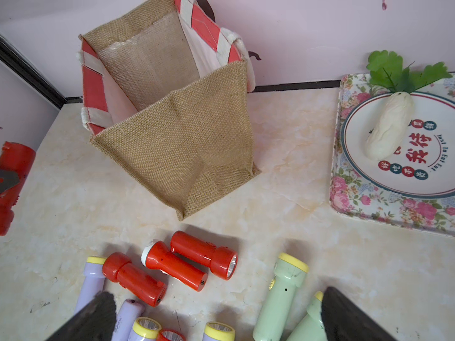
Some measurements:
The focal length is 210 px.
Operator: If you tore the picture into two strips with a vertical tear separating the white radish from the lilac flashlight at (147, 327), which strip would the lilac flashlight be on, the right or left strip?
Robot: Left.
Operator: If the lilac flashlight were shoved sideways into the white radish, which side of the lilac flashlight would take the hit, left or right, as the camera sees it?
Robot: Right.
Operator: Picture a shutter sliding up over the image from the bottom. Which gets covered first: the lilac flashlight or the white radish?
Robot: The lilac flashlight.
